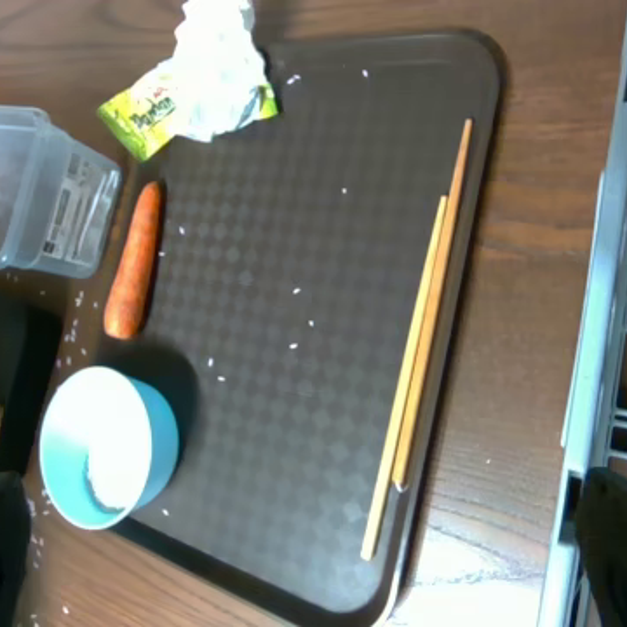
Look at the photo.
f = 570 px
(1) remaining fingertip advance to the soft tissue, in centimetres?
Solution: 38.5 cm
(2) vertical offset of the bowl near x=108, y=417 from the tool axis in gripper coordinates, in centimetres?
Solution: down: 19.9 cm
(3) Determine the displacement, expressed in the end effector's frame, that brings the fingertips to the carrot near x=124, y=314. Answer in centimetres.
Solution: left: 15.1 cm, down: 12.3 cm, forward: 34.5 cm
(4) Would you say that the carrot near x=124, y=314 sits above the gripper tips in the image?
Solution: yes
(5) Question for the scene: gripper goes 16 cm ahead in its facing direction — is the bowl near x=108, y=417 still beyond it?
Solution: yes
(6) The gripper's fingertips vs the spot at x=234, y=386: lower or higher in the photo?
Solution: lower
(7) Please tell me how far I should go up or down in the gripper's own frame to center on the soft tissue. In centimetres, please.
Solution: up: 4.2 cm
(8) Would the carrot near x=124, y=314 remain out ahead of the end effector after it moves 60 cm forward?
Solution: no
